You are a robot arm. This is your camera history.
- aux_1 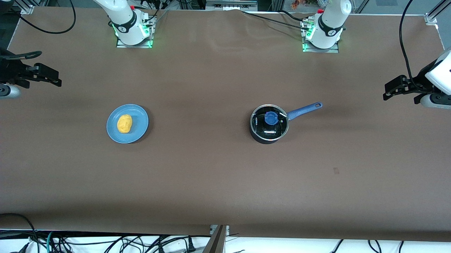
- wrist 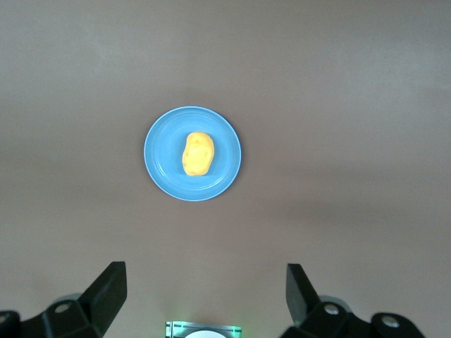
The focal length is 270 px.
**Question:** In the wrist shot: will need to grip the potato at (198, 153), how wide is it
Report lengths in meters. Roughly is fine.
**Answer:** 0.06

